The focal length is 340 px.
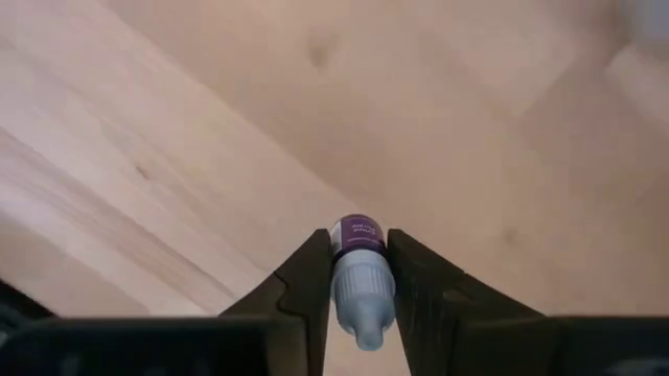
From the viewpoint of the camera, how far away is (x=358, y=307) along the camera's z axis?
0.080 m

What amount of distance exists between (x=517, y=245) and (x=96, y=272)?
10.07 inches

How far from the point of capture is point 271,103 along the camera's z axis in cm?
18.1

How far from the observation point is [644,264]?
0.642ft

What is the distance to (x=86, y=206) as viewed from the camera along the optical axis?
0.198m

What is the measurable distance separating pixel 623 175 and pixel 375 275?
181 millimetres

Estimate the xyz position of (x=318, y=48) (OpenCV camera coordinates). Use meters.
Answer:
(-0.008, -0.072, 0.173)

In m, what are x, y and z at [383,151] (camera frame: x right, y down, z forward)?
(0.027, -0.020, 0.185)

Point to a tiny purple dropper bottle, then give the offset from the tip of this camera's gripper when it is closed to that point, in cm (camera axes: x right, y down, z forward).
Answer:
[358,241], offset (-0.4, -0.4, -1.3)

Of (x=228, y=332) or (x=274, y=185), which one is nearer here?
(x=228, y=332)

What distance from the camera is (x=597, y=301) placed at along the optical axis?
0.203 metres

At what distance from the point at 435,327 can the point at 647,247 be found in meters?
0.202

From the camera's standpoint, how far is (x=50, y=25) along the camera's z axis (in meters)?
0.175

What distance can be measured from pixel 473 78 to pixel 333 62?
7.3cm

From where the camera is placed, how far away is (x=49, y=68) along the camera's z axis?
180 mm

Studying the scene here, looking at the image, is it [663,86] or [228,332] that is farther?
[663,86]

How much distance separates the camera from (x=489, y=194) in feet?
0.619

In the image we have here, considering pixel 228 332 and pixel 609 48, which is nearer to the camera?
pixel 228 332
